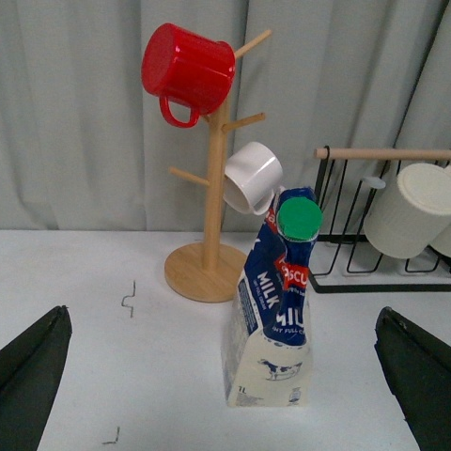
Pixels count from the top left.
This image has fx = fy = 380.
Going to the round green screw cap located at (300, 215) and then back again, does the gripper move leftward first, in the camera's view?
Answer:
no
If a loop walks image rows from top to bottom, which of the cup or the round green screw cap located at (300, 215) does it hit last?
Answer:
the round green screw cap
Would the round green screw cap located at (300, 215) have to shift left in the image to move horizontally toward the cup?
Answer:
yes
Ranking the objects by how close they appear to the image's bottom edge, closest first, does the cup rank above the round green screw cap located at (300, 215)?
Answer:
no
